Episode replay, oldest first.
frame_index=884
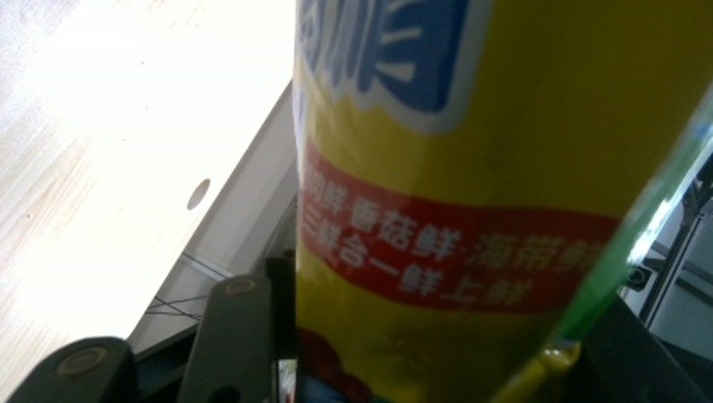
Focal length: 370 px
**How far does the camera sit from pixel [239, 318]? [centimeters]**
6.8 cm

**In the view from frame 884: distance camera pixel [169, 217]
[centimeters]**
44.2 cm

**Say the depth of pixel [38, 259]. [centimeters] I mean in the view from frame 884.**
26.0 cm

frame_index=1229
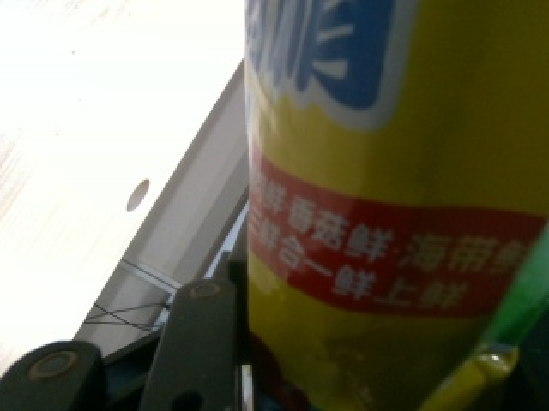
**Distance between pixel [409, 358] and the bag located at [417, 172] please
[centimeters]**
3.3 cm

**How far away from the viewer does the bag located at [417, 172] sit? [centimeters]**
4.6 cm

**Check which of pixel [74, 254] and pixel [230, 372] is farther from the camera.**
pixel [74, 254]

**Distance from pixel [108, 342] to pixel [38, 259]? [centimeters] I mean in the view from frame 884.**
27.6 cm

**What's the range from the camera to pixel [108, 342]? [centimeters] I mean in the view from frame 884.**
5.9 cm

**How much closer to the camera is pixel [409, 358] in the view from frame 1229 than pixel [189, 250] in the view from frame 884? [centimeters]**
150.0 cm

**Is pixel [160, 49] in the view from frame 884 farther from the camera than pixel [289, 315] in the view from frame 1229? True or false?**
true

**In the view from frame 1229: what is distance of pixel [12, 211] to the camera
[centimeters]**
28.6 cm

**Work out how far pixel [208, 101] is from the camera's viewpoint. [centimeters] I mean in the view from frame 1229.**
55.5 cm

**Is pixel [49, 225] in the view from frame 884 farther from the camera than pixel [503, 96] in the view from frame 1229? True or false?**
true

